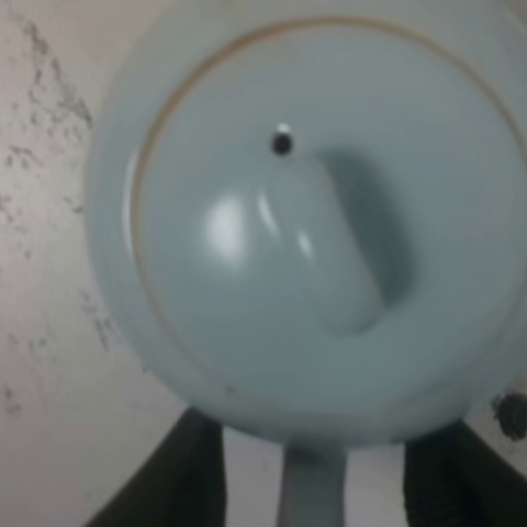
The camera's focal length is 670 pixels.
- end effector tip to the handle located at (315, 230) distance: 2.3 inches
